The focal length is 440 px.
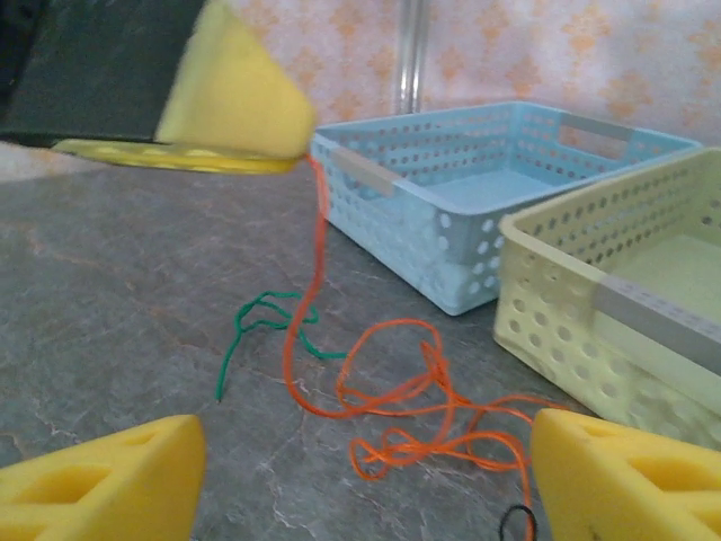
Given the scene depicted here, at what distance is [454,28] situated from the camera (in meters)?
0.66

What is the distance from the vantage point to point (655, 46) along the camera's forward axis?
1.493ft

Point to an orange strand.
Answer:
(394,395)

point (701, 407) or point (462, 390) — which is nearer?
point (701, 407)

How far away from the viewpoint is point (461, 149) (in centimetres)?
49.8

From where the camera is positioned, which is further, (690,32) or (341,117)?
(341,117)

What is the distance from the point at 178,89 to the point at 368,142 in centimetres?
34.1

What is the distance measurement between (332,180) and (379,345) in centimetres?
16.2

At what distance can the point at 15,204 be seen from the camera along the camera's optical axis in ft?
1.45

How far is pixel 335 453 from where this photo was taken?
210 millimetres

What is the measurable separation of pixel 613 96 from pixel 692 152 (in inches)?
6.88

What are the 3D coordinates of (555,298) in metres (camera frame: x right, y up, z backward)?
(0.097, -0.016, -0.223)

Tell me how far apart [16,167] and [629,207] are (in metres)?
0.64

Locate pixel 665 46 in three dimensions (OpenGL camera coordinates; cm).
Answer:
(30.8, 22.6, -44.7)

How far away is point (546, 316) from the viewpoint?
23.3 cm

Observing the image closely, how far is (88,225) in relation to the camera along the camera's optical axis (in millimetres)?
407

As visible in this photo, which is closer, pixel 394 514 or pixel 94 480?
pixel 94 480

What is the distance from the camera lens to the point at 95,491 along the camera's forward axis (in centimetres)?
6.4
